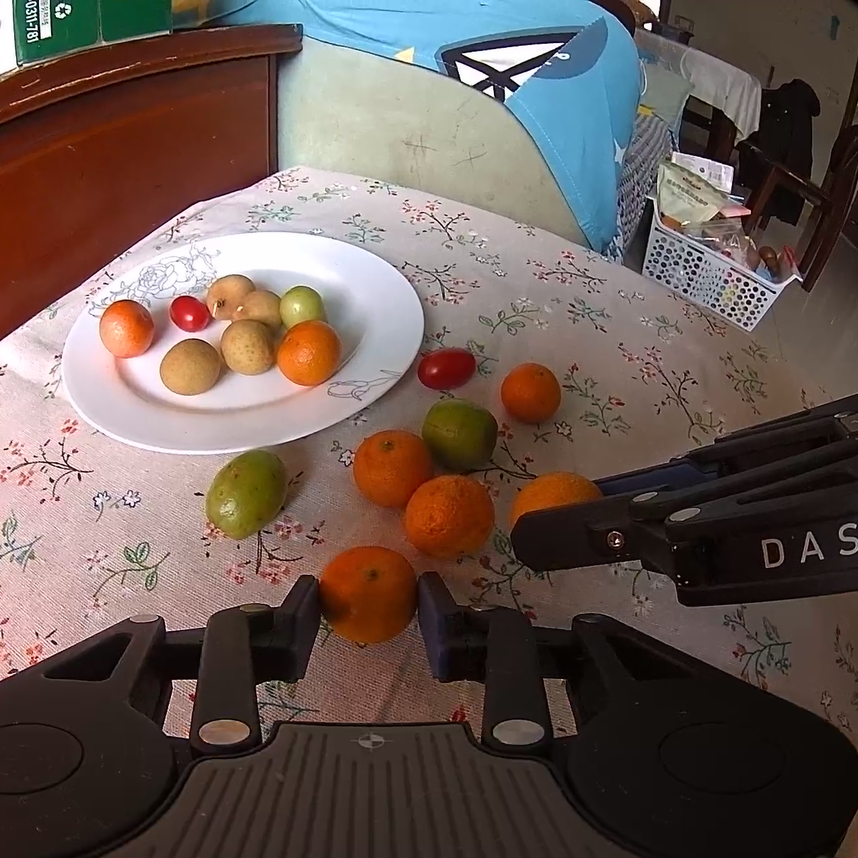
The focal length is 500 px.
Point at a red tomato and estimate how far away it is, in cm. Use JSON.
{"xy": [447, 369], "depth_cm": 24.3}
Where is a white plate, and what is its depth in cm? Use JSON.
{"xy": [373, 303], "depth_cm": 28.1}
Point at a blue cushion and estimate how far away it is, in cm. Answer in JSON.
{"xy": [561, 88], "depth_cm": 27.6}
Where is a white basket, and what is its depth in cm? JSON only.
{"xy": [709, 270], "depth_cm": 94.9}
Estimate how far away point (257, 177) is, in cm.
42.5
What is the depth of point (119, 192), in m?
0.302
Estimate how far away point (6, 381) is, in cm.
24.0
